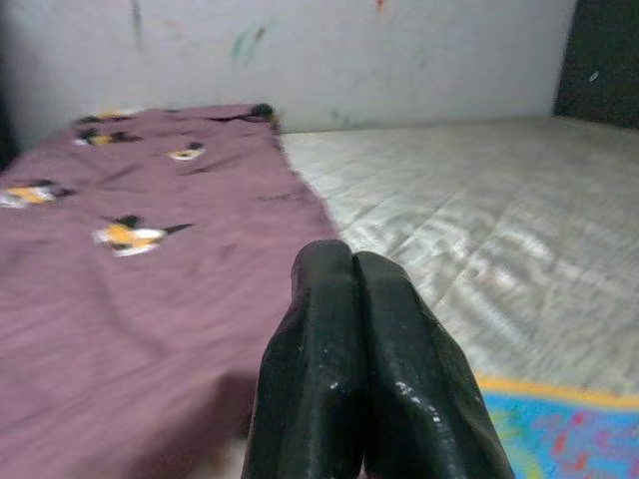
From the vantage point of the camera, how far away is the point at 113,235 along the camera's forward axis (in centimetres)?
56.4

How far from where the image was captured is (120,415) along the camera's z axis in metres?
0.197

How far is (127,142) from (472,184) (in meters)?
0.864

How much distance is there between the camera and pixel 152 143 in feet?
3.440

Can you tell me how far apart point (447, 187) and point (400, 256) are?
326mm

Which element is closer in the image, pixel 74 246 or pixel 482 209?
pixel 74 246

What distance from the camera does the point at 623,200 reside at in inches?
28.67

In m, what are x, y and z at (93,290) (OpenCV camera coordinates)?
(-0.246, 0.055, 0.428)

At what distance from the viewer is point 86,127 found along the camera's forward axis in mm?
1139

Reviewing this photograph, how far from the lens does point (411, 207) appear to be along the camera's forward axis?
0.704m

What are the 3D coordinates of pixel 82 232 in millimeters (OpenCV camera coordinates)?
(-347, -10, 576)

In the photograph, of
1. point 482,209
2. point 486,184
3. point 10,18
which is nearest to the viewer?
point 482,209

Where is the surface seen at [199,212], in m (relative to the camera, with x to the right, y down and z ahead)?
(-0.197, -0.043, 0.641)

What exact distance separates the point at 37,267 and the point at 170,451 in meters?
0.396

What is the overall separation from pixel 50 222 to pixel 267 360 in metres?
0.678

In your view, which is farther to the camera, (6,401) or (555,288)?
(555,288)

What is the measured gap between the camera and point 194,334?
36.2 cm

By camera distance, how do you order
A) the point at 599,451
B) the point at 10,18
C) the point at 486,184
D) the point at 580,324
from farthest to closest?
the point at 10,18
the point at 486,184
the point at 580,324
the point at 599,451

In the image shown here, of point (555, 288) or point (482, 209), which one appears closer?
point (555, 288)

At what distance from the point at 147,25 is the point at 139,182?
2.218 ft

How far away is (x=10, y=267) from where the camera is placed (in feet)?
1.577

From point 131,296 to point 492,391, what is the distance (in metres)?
0.353

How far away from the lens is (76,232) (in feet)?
1.893
